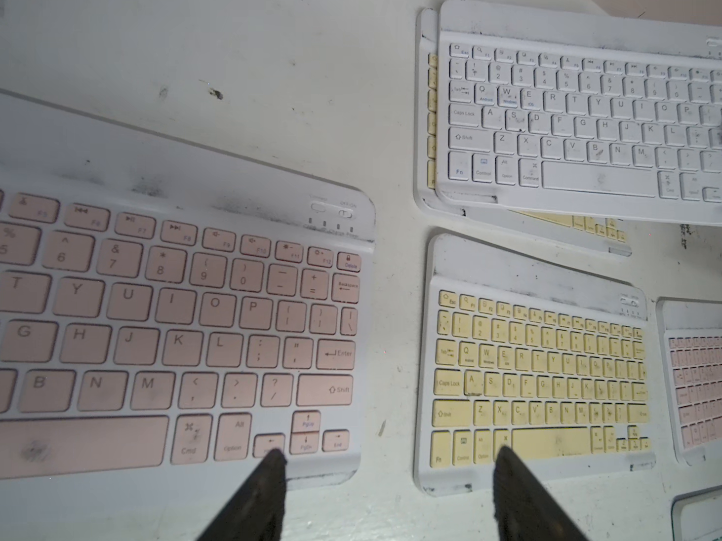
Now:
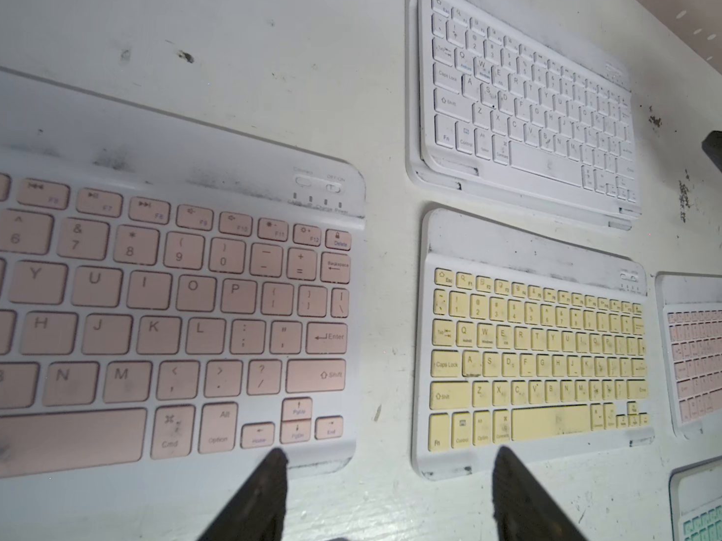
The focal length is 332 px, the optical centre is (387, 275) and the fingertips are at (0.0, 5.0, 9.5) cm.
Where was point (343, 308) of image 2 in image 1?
[352, 326]
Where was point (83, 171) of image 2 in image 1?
[123, 197]
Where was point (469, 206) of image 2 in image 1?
[473, 231]
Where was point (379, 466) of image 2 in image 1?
[382, 480]
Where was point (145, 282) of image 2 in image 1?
[172, 298]
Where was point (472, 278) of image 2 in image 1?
[475, 300]
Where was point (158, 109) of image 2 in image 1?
[190, 141]
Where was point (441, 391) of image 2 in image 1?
[443, 409]
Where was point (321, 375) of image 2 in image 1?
[329, 389]
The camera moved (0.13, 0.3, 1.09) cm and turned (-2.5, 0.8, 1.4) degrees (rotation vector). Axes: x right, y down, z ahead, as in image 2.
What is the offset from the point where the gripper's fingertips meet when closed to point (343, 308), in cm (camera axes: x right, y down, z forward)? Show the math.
In image 1: (352, 326)
Lens distortion: small
Corrected for the turn = (352, 326) rotated by (2.5, -0.8, -1.4) degrees = (349, 312)
Shift in x = 349 − 343 = 6 px, too small to triangulate
Depth by eye ≈ 16.9 cm
Right of the camera ≈ -2.2 cm
Down from the camera ≈ 1.5 cm
Offset = (right, down, depth) − fingertips = (-2.2, 1.5, 16.9) − (0.0, 5.0, 9.5) = (-2.2, -3.5, 7.4) cm
Would the fingertips close on that exact spot? no
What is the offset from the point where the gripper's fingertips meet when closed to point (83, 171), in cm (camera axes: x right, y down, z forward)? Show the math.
In image 1: (123, 197)
Lens distortion: small
Corrected for the turn = (123, 197) rotated by (2.5, -0.8, -1.4) degrees = (110, 187)
Shift in x = 110 − 83 = 27 px
Pixels from centre = 110 − 387 = -277 px
Depth = (focal length × move right − pixels from centre × move ahead) / shift = (332 × 0.13 − (-277) × 1.09) / 27 = (43.16 − (-301.93)) / 27 = 345.09 / 27 = 12.8 cm
Right of the camera ≈ -11.8 cm
Down from the camera ≈ -3.8 cm
Offset = (right, down, depth) − fingertips = (-11.8, -3.8, 12.8) − (0.0, 5.0, 9.5) = (-11.8, -8.8, 3.3) cm
Would the fingertips close on that exact spot? no
